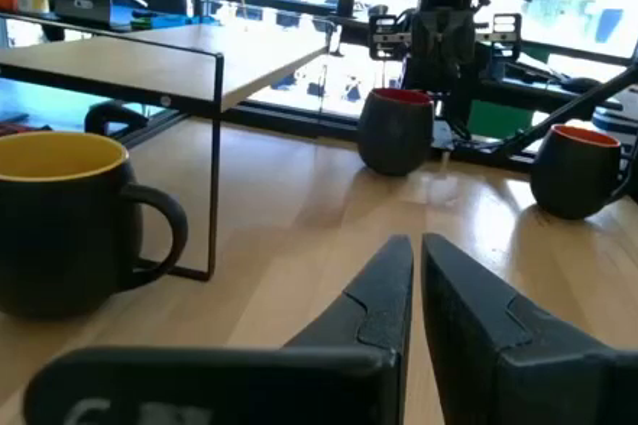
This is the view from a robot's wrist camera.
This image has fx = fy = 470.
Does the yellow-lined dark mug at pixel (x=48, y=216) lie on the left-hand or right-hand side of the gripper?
Left
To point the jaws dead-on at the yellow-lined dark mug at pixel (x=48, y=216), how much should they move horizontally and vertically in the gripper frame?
Left: 19.4 cm; down: 6.0 cm
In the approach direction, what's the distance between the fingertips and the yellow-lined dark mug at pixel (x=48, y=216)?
14.3 cm
